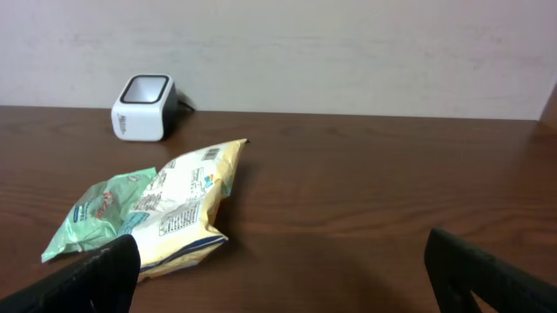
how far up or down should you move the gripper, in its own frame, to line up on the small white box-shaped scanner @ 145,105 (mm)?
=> down 48
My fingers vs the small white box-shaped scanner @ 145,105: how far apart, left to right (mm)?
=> left 220
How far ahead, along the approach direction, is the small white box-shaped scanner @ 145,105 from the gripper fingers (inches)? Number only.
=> 15.3
